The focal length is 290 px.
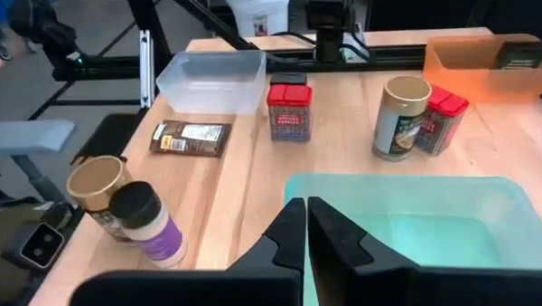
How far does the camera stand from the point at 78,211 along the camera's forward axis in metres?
0.424

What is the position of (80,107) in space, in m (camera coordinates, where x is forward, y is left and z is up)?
(2.040, 1.311, 0.314)

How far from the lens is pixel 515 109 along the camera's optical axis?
0.482 meters

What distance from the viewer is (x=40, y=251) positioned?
353 millimetres

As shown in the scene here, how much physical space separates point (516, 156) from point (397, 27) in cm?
108.5

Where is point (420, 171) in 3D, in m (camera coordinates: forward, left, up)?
(0.412, -0.214, -0.027)

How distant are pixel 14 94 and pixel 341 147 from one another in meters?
2.701

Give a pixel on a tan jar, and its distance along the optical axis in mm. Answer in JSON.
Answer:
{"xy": [402, 116], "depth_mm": 369}

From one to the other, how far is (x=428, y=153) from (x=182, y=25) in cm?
283.9

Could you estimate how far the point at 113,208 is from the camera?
0.282 metres

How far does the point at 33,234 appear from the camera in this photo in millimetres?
348

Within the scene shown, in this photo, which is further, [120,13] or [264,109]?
[120,13]

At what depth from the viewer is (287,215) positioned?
8.7 cm

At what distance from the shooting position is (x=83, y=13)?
3.131 m

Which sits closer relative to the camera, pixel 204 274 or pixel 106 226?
pixel 204 274

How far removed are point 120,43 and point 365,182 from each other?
2.810 metres

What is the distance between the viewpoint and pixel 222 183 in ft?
1.423

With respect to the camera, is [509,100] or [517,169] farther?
[509,100]
